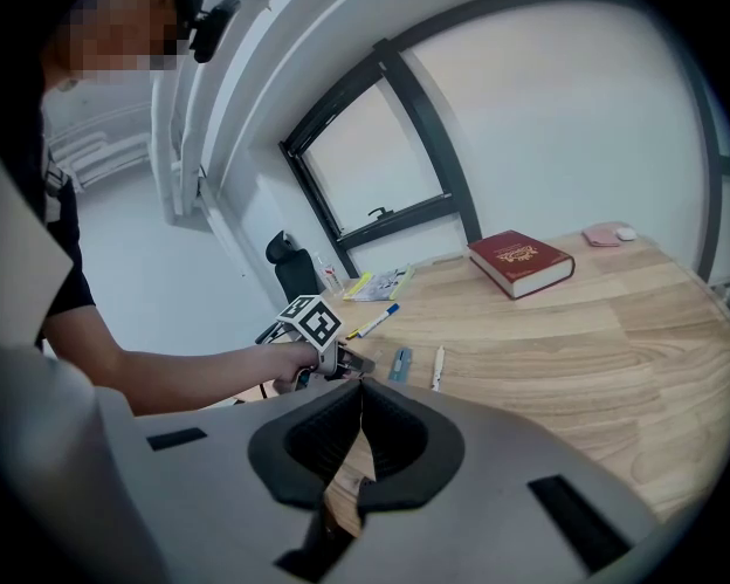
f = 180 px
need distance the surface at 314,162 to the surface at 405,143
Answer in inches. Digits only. 26.6
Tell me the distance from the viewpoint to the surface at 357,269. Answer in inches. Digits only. 57.6
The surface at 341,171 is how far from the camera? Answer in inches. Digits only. 40.5
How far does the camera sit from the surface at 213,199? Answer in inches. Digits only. 45.4
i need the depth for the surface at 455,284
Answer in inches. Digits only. 18.6
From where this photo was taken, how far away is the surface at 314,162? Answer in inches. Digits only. 42.2
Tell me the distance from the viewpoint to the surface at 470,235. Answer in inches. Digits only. 31.5
